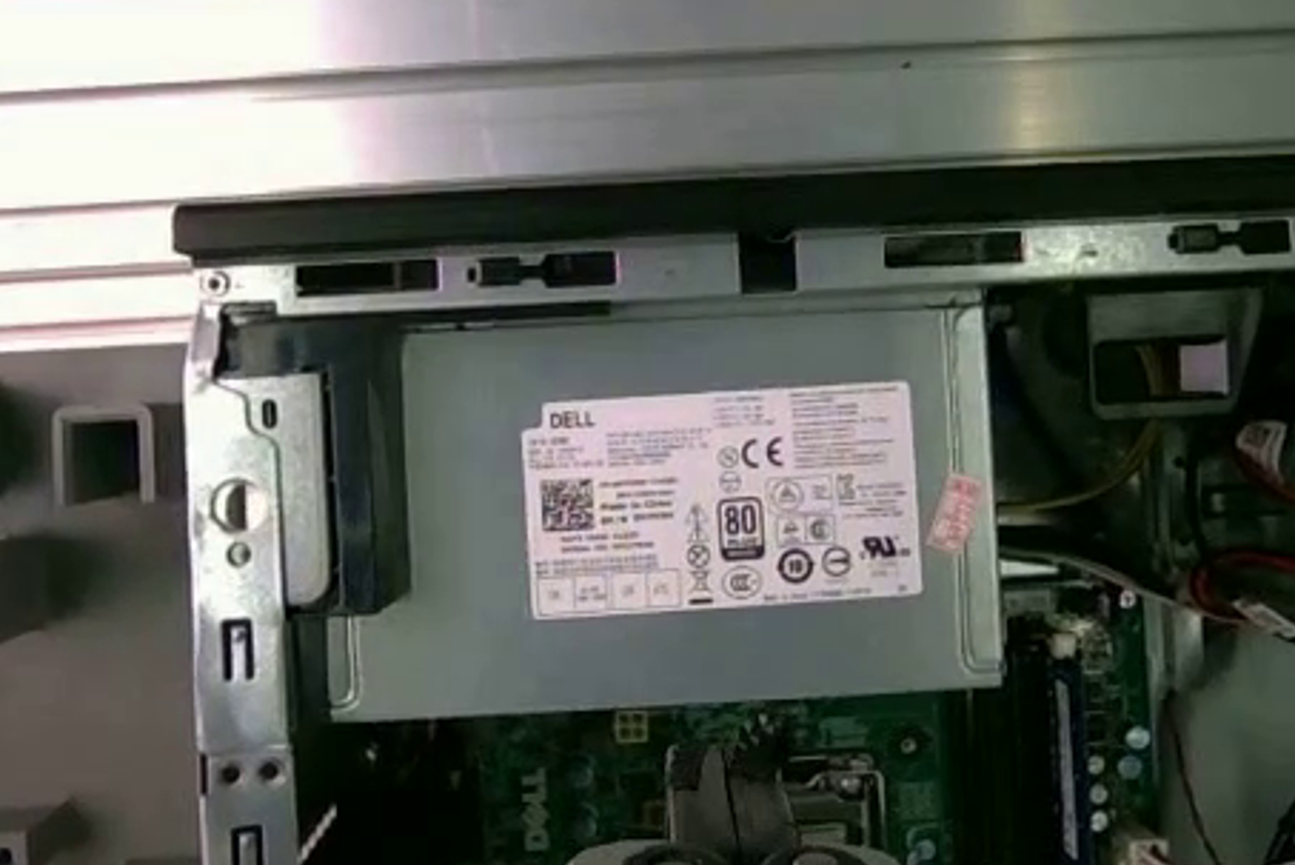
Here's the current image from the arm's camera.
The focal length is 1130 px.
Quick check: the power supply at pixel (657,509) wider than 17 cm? No
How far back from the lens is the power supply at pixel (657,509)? About 22.2 cm
